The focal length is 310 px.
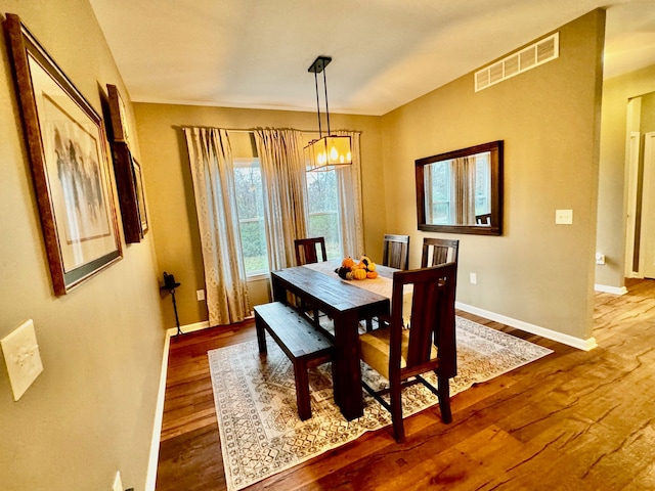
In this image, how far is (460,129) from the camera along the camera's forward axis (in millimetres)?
3408

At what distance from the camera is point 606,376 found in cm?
223

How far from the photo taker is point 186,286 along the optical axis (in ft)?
11.9

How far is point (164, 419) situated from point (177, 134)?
9.41 feet

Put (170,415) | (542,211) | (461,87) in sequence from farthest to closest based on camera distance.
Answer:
(461,87), (542,211), (170,415)

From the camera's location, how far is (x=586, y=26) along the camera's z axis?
7.61 feet

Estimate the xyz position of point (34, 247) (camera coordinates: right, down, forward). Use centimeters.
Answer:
(-69, 0, 72)

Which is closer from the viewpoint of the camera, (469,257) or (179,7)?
(179,7)

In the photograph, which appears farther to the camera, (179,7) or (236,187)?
(236,187)

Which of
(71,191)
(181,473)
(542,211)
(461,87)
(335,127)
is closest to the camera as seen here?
(71,191)

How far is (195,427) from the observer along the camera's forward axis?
2014 millimetres

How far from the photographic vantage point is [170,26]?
2.08 metres

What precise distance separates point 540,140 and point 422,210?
1521 mm

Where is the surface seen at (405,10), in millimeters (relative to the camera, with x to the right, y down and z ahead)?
(536, -1607, 2090)

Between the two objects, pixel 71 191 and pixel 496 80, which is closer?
pixel 71 191

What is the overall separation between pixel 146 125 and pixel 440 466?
396cm

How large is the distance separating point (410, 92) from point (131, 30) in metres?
2.91

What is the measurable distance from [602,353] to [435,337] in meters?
1.53

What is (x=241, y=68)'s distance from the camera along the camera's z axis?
2.75 metres

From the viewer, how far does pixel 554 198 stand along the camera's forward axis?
2.68 m

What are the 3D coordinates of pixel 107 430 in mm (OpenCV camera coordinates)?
(-766, 645, 1066)

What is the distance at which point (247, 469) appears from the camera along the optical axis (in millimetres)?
1661

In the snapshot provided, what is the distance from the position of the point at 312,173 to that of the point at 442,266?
283 centimetres
